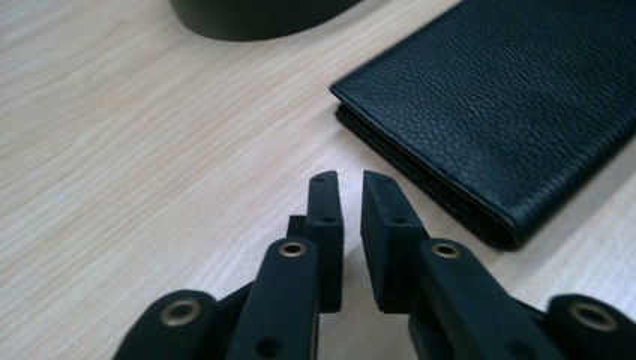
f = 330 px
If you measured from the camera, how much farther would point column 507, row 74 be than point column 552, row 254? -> 2.4 centimeters
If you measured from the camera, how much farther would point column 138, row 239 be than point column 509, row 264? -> 2.5 centimeters
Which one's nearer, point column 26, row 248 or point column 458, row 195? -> Point column 458, row 195
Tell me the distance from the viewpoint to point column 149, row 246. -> 13.2 centimeters
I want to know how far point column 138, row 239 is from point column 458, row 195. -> 12.8 centimeters
